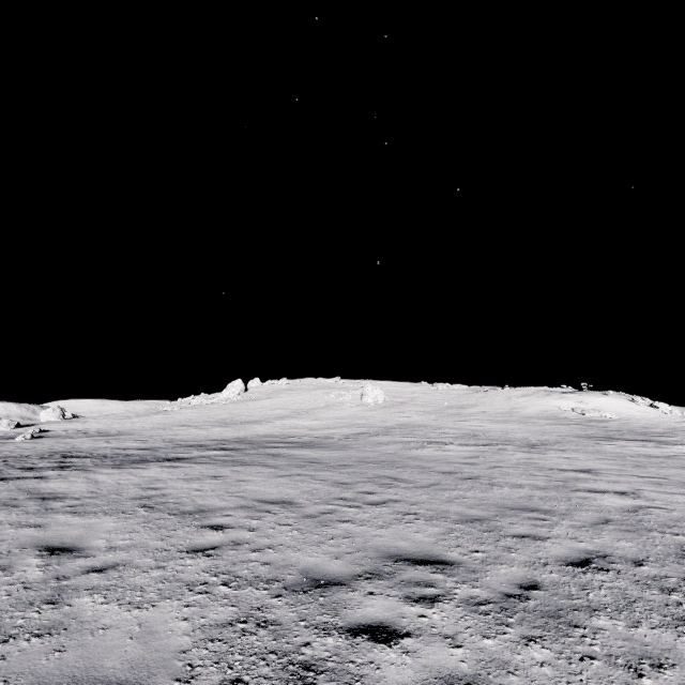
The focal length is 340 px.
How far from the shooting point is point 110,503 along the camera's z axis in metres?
8.00

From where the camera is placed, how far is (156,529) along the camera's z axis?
634 centimetres

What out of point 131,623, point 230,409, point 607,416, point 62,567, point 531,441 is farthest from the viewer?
point 230,409

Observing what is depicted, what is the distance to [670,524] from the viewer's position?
6.95 meters

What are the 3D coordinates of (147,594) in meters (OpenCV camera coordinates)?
(-2.36, 3.05, 4.14)

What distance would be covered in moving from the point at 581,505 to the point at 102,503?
1139 cm

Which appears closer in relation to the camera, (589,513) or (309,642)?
(309,642)

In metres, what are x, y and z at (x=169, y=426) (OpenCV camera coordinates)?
(-17.29, 8.40, 34.25)

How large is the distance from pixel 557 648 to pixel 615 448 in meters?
18.9

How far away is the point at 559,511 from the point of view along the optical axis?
781cm

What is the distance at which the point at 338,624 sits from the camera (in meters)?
3.61

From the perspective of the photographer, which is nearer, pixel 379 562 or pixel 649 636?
pixel 649 636

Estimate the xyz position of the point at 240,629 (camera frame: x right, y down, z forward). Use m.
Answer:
(-1.05, 2.94, 3.50)

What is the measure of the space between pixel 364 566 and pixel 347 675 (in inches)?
82.6

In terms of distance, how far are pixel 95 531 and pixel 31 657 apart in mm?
3581

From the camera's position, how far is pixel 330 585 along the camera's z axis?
4398 mm

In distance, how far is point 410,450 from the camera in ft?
56.6

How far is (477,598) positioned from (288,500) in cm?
523

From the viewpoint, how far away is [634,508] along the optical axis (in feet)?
26.4

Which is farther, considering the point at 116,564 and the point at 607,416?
the point at 607,416

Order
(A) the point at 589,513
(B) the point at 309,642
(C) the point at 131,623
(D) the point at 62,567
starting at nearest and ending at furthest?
(B) the point at 309,642
(C) the point at 131,623
(D) the point at 62,567
(A) the point at 589,513

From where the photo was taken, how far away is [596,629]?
3.57 meters

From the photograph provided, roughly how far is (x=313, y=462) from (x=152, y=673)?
36.3 feet
